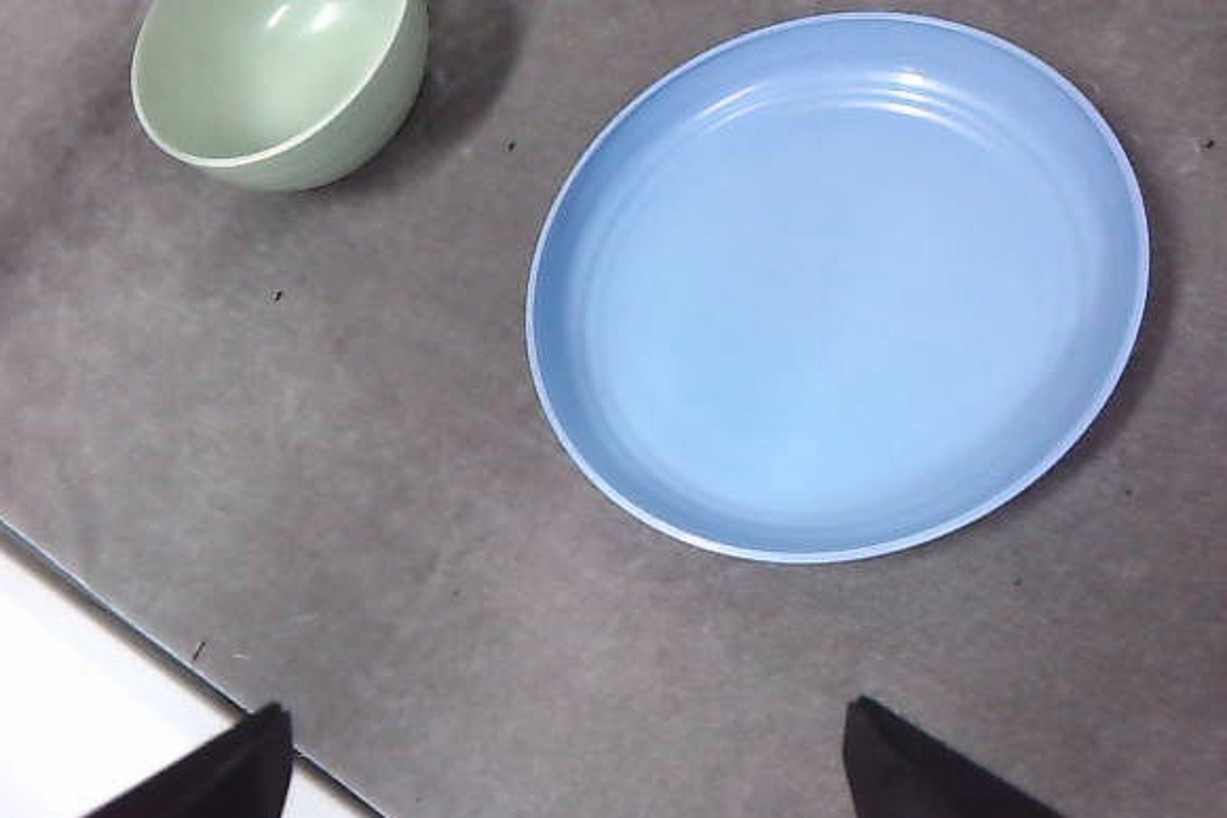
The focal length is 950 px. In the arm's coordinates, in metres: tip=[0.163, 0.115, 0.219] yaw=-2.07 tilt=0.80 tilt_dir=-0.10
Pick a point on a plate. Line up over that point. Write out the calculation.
Plate: at (837, 286)
Going straight down, the gripper lands at: (801, 807)
Gap right in the image ~ 0.028 m
Gap up in the image ~ 0.174 m
Image right, in the arm's axes = (cos(yaw), sin(yaw)) = (cos(-2.07), sin(-2.07)) = (-0.479, -0.878)
Image up, in the arm's axes = (-sin(yaw), cos(yaw)) = (0.878, -0.479)
Move = gap right * image right + gap up * image up = 0.028 * (-0.479, -0.878) + 0.174 * (0.878, -0.479) = (0.139, -0.108) m
Goal = tip + move = (0.163, 0.115) + (0.139, -0.108) = (0.302, 0.007) m
Length of the move = sqrt(0.139**2 + (-0.108)**2) = 0.176 m
Already lined up (within 0.02 m)? 0.176 >= 0.02, so no
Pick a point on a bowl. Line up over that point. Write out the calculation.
Bowl: at (281, 87)
Going straight down, the gripper lands at: (801, 807)
Gap right in the image ~ -0.215 m
Gap up in the image ~ 0.329 m
Image right, in the arm's axes = (cos(yaw), sin(yaw)) = (cos(-2.07), sin(-2.07)) = (-0.479, -0.878)
Image up, in the arm's axes = (-sin(yaw), cos(yaw)) = (0.878, -0.479)
Move = gap right * image right + gap up * image up = -0.215 * (-0.479, -0.878) + 0.329 * (0.878, -0.479) = (0.392, 0.031) m
Goal = tip + move = (0.163, 0.115) + (0.392, 0.031) = (0.555, 0.146) m
Length of the move = sqrt(0.392**2 + 0.031**2) = 0.393 m
Already lined up (within 0.02 m)? 0.393 >= 0.02, so no
